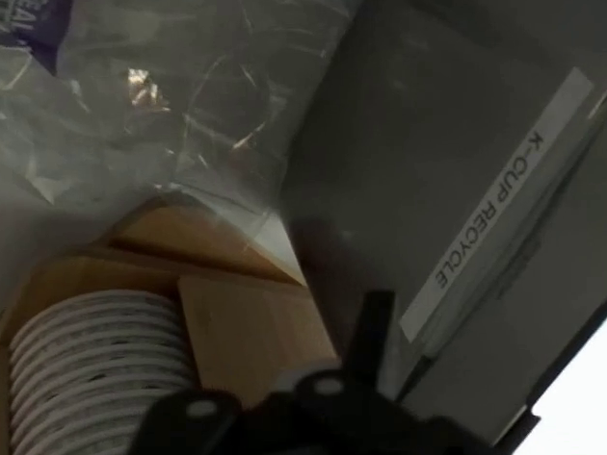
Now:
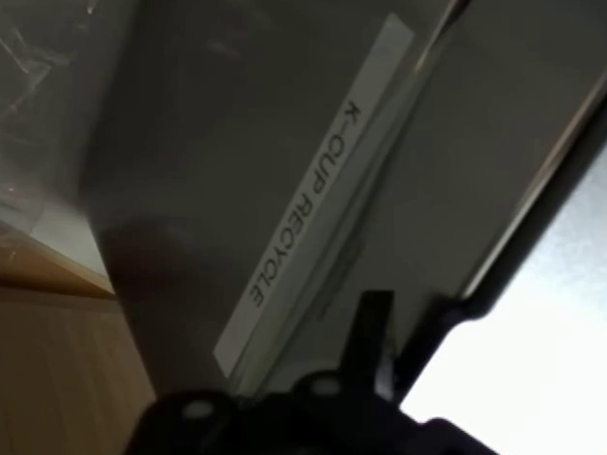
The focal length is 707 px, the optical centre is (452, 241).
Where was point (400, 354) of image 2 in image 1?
[572, 334]
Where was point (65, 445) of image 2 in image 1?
hidden
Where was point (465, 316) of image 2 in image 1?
out of view
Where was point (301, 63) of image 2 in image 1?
[495, 105]
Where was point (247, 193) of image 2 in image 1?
[442, 205]
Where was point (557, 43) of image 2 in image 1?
out of view
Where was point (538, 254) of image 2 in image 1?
out of view
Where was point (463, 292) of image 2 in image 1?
out of view
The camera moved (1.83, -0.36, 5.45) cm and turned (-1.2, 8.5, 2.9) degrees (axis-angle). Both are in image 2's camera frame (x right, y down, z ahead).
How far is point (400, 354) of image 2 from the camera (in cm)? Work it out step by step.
Same point in image 1: (572, 334)
Lens distortion: small
Without the rotation = (572, 334) rotated by (1.2, -8.5, -2.9) degrees = (470, 314)
Parallax in x = 470 - 400 = 70 px
Pixels from centre = 470 - 452 = 18 px
Depth = (focal length × move right - pixels from centre × move ahead) / parallax = (707 × 1.83 - 18 × 5.45) / 70 = (1293.81 - 98.1) / 70 = 1195.71 / 70 = 17.1 cm
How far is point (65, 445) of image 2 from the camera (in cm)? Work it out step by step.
Same point in image 1: hidden, so can't triangulate
Depth ≈ 26.5 cm
